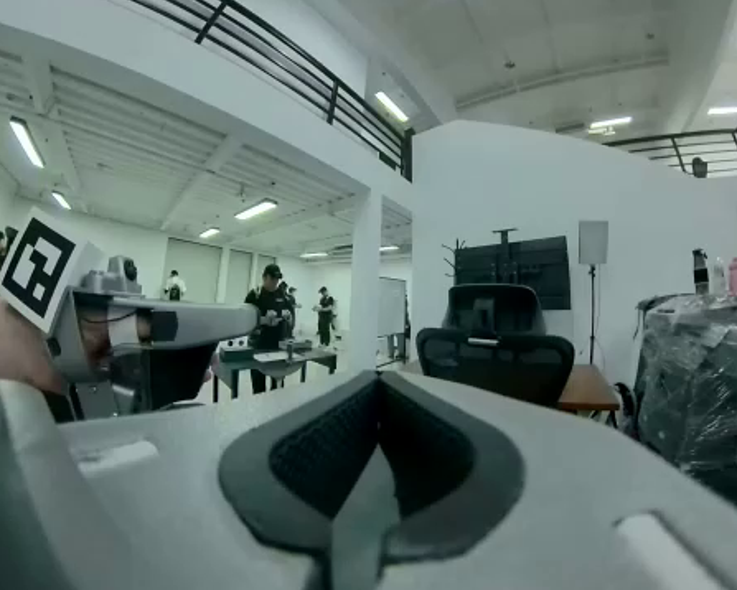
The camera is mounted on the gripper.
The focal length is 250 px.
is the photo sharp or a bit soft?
a bit soft and grainy
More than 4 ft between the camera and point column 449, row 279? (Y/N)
Y.
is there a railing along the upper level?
yes, a dark railing runs along the upper level.
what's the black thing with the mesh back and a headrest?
an office chair
